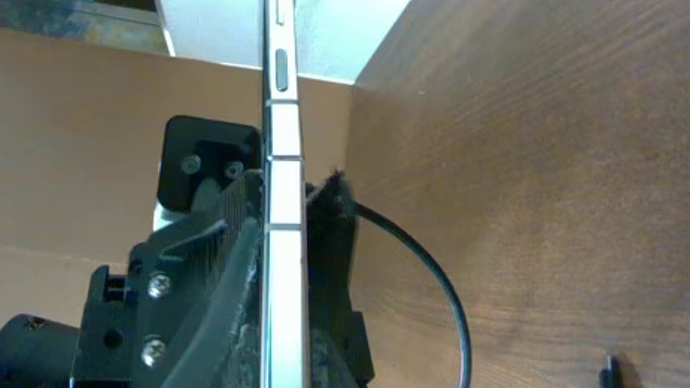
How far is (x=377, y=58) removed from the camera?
79.0cm

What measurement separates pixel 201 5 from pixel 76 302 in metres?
0.506

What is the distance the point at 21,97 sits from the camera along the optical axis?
0.751 m

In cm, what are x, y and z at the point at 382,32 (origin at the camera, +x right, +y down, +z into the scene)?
(5.7, -25.4, 75.8)

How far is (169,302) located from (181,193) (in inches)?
2.48

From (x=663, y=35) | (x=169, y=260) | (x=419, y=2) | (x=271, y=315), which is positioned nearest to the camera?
(x=271, y=315)

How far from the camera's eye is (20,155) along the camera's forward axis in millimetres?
738

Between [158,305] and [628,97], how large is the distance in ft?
0.816

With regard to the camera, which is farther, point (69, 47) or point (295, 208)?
point (69, 47)

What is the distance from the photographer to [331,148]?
905 mm

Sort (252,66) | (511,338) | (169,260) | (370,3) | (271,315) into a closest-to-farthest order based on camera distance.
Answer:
1. (271,315)
2. (169,260)
3. (511,338)
4. (370,3)
5. (252,66)

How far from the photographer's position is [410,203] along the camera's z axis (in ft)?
1.794

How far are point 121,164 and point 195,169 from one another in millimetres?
651

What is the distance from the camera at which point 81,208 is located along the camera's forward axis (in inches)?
29.57

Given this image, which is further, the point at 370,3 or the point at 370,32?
the point at 370,32

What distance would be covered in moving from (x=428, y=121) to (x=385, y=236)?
16.0 centimetres

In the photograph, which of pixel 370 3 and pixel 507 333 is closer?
pixel 507 333

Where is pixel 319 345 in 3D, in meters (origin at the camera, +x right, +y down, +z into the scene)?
(-0.004, 0.025, 0.083)

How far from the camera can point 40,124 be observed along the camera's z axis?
0.751 meters

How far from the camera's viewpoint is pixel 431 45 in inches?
22.02

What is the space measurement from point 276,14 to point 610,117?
0.730 ft

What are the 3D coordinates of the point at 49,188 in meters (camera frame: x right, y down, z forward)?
(-0.481, -0.008, 0.742)

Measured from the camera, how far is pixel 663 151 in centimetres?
23.7
